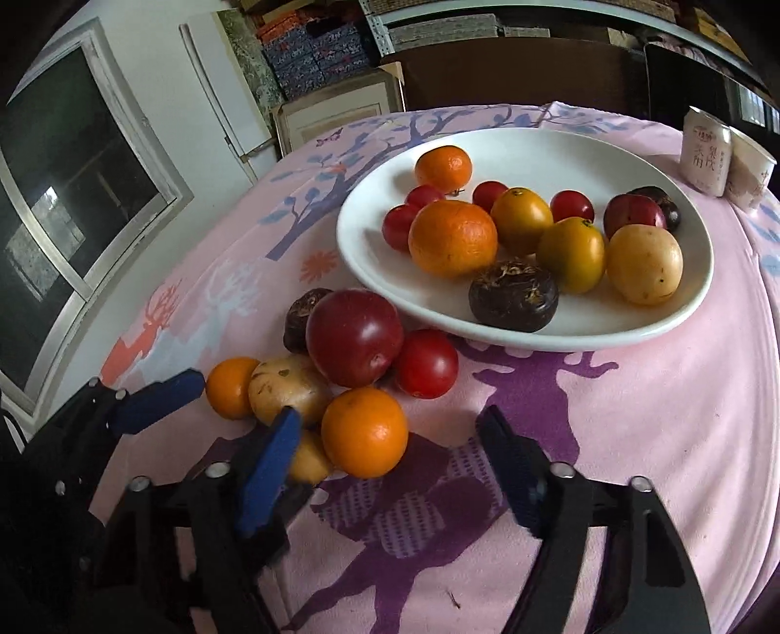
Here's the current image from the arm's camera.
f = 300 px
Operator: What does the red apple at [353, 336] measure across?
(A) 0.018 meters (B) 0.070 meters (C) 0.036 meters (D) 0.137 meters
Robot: C
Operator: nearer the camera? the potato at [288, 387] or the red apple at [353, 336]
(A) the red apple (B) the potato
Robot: A
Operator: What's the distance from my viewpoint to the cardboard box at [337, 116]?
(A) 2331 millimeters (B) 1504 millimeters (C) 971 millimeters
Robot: C
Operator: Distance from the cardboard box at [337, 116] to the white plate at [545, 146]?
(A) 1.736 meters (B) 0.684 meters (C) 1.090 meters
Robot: C
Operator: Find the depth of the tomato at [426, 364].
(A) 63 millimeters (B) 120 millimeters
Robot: B
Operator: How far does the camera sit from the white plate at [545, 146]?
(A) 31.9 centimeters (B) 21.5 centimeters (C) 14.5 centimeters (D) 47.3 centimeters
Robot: B
